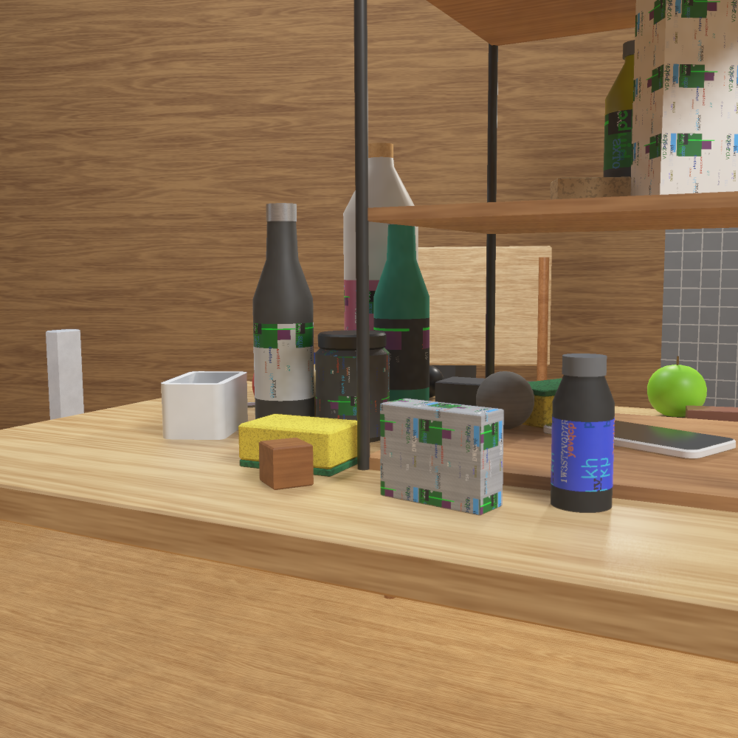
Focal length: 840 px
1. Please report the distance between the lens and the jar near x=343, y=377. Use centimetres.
Approximately 80 cm
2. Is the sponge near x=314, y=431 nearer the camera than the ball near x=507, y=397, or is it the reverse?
The sponge
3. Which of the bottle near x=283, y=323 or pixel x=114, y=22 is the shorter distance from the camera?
The bottle near x=283, y=323
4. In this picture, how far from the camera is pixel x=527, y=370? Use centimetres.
Approximately 348 cm
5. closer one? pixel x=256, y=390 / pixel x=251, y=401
Pixel x=256, y=390
